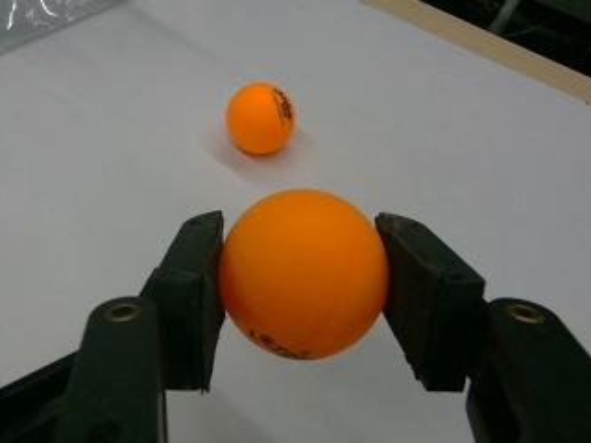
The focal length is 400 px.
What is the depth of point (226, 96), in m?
0.271
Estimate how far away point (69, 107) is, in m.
0.251
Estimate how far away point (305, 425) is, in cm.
15.9
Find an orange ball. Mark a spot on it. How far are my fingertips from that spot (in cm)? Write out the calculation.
Where the fingertips would meet: pixel (298, 244), depth ≈ 11.2 cm
Orange ball: pixel (303, 274), depth ≈ 7.5 cm
Ahead = object depth − fingertip depth = 7.5 − 11.2 = -3.7 cm
Right of the fingertips ≈ -0.2 cm
Down from the fingertips ≈ 0.3 cm
Distance = √(ahead² + right² + down²) = √((-3.7)² + (-0.2)² + 0.3²) = 3.7 cm
